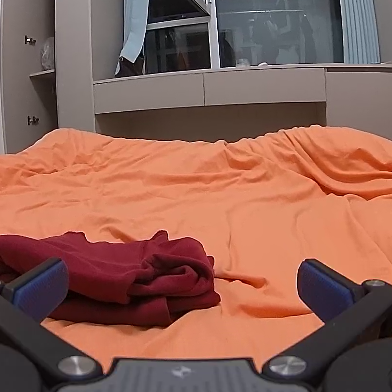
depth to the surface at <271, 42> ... 8 feet
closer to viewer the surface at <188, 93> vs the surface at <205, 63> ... the surface at <188, 93>
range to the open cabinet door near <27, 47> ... 7 feet
